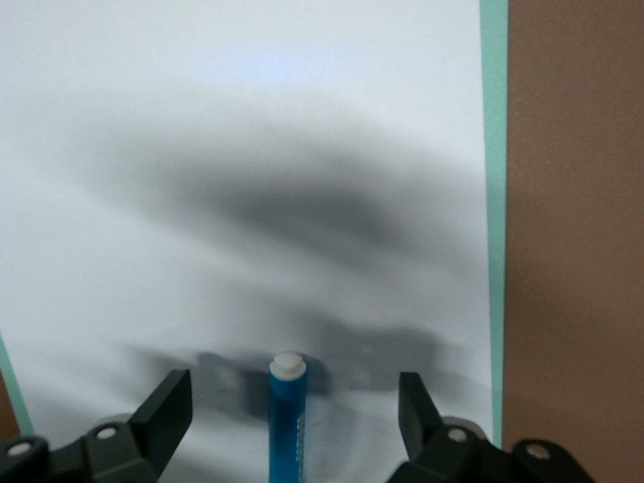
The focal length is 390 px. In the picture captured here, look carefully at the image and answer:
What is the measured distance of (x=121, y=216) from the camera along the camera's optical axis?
15.6 cm

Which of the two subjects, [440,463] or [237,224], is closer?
[440,463]

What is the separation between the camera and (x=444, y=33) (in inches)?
5.44

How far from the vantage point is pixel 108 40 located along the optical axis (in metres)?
0.141

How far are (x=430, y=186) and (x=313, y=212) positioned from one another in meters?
0.046

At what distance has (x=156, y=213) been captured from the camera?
15.5cm

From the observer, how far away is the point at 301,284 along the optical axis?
0.161 metres

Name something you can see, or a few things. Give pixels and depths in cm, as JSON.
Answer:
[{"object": "blue marker", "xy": [287, 424], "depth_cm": 16.2}]

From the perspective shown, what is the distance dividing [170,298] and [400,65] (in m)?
0.129

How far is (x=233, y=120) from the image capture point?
0.146 metres

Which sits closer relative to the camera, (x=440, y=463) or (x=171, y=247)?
(x=440, y=463)

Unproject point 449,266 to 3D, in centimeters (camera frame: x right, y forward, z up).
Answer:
(5.1, 15.8, -0.9)

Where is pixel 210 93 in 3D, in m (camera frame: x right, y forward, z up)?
(-0.042, 0.144, 0.056)

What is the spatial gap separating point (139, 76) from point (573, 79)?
160mm

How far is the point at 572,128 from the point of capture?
0.479 ft

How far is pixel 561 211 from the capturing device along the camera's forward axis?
0.153m

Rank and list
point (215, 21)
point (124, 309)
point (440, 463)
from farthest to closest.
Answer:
point (124, 309), point (215, 21), point (440, 463)

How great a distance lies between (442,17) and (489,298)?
10.9cm
